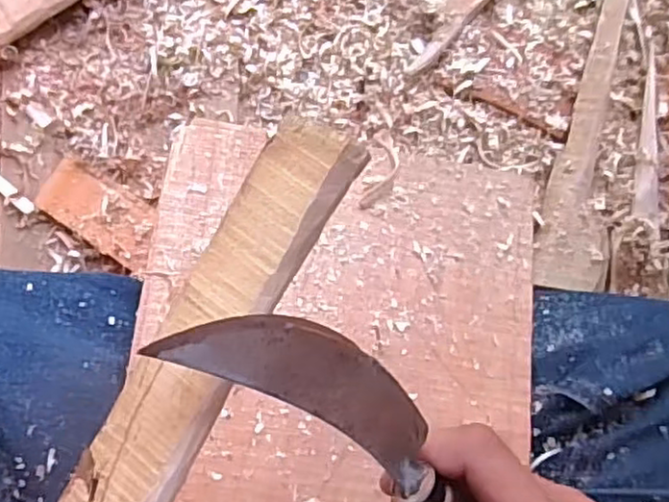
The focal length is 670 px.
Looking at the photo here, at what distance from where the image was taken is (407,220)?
13.96 inches

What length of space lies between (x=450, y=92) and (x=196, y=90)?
191 millimetres

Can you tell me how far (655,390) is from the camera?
0.345 metres

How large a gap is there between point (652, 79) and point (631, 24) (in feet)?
0.149

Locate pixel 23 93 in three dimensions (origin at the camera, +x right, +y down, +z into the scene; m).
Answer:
(-0.230, -0.116, 0.480)

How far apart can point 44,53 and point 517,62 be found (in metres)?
0.354

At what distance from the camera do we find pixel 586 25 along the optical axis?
52.9cm

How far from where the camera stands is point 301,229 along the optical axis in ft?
0.565

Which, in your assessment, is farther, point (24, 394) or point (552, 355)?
point (552, 355)

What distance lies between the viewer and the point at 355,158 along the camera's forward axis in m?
0.169

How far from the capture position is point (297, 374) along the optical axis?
182 millimetres

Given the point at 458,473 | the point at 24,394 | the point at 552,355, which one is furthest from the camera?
the point at 552,355

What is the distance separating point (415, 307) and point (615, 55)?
0.293 metres

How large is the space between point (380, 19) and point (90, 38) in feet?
0.718

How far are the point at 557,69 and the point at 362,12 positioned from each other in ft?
0.500

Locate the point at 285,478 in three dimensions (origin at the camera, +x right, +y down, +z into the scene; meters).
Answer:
(-0.023, 0.105, 0.309)

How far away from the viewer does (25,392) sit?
11.12 inches

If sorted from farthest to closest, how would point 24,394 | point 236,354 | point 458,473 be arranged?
point 24,394 → point 458,473 → point 236,354

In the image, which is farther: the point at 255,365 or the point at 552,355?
the point at 552,355

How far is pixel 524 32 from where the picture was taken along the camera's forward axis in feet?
1.726

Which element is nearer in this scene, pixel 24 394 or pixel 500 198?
pixel 24 394

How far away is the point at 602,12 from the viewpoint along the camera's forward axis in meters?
0.520

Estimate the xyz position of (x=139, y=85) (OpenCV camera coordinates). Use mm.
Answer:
(-147, -124, 493)
